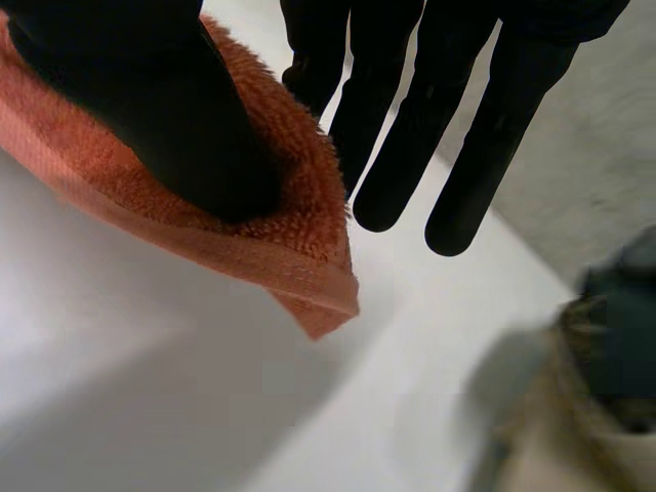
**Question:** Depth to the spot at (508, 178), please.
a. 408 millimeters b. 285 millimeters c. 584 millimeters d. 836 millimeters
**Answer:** c

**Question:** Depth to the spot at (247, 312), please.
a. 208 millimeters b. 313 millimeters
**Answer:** a

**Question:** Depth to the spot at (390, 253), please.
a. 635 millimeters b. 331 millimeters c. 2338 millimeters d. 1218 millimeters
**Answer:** b

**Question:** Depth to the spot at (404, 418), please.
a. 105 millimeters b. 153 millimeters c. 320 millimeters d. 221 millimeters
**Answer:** d

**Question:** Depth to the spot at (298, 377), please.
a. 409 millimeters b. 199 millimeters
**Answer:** b

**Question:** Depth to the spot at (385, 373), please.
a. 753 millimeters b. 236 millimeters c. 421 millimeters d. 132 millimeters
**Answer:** b

